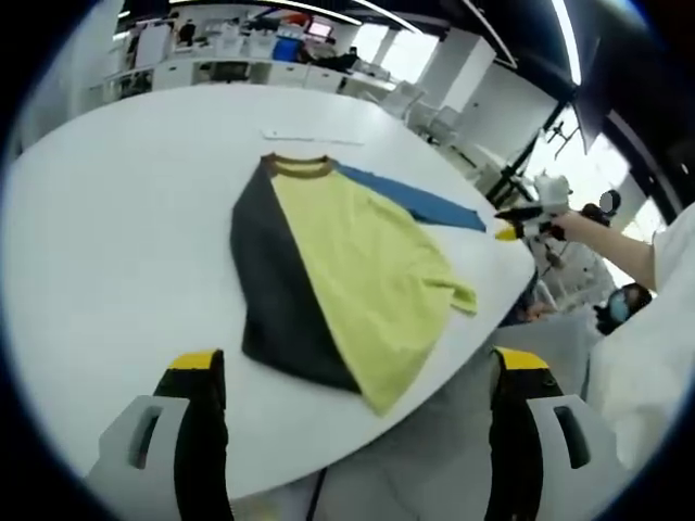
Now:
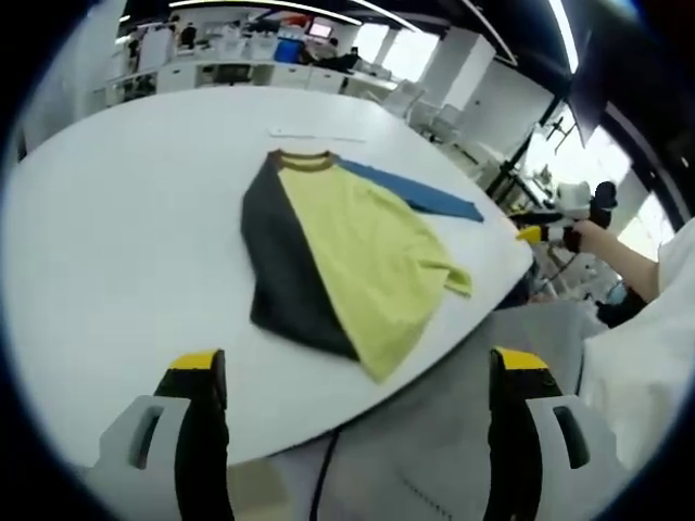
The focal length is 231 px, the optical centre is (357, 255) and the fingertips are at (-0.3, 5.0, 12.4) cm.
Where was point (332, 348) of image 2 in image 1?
[330, 381]
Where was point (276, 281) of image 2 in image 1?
[269, 307]
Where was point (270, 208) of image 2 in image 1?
[263, 221]
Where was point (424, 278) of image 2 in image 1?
[428, 298]
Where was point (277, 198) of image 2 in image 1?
[270, 209]
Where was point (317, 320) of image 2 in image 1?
[314, 351]
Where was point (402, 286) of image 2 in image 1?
[405, 306]
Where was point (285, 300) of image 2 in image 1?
[278, 328]
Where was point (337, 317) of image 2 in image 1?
[335, 346]
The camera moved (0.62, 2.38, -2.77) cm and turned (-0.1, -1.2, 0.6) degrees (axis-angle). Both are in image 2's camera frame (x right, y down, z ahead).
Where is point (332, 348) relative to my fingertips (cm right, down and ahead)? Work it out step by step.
Same point in image 1: (330, 381)
Lens distortion: too large to triangulate
Depth by eye ≈ 22.8 cm
Right of the camera ≈ -2.6 cm
Down from the camera ≈ 9.8 cm
Offset = (right, down, depth) - fingertips = (-2.6, 9.8, 22.8) - (-0.3, 5.0, 12.4) = (-2.3, 4.8, 10.4) cm
Between the fingers? no
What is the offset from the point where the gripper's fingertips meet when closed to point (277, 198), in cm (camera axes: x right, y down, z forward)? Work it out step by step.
Same point in image 1: (270, 209)
Lens distortion: too large to triangulate
Depth by eye ≈ 31.7 cm
Right of the camera ≈ -11.7 cm
Down from the camera ≈ -8.4 cm
Offset = (right, down, depth) - fingertips = (-11.7, -8.4, 31.7) - (-0.3, 5.0, 12.4) = (-11.4, -13.4, 19.3) cm
Between the fingers? no
